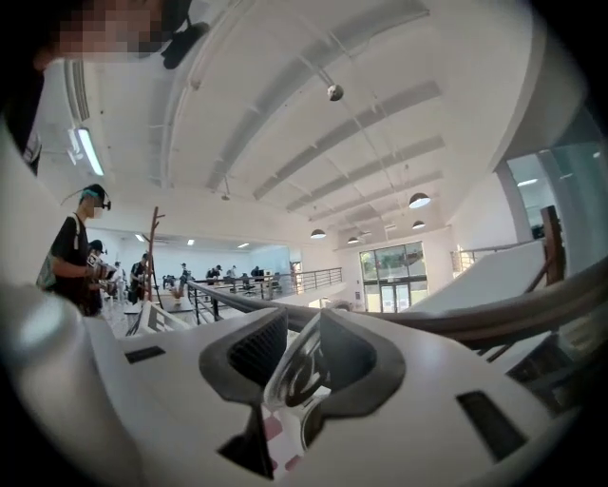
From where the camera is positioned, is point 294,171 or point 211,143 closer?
point 211,143

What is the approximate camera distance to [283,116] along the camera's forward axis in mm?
2143

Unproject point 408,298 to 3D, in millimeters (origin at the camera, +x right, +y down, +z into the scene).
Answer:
(4701, 2636, 5265)

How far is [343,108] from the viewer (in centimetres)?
206.4

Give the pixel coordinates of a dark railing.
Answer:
(474,319)

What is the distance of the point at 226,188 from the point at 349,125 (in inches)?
141.53

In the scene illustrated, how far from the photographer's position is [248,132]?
231.2 centimetres

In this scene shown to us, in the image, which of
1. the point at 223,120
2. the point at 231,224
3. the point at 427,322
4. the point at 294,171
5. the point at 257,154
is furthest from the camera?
the point at 231,224

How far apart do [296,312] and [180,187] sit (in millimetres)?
4837

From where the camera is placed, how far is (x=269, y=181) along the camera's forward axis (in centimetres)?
413.5

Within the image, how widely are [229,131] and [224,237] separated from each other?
2977mm

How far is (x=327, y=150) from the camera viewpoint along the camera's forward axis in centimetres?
293.2

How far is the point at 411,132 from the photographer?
2351mm

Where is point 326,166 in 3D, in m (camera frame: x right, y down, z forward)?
(0.634, -2.030, 3.734)

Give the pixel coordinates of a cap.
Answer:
[96, 191]

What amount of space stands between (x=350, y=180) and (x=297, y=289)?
4.482m

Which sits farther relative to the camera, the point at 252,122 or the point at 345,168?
the point at 345,168

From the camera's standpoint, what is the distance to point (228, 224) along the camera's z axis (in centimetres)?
424.1

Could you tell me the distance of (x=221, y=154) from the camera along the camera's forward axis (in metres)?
2.700
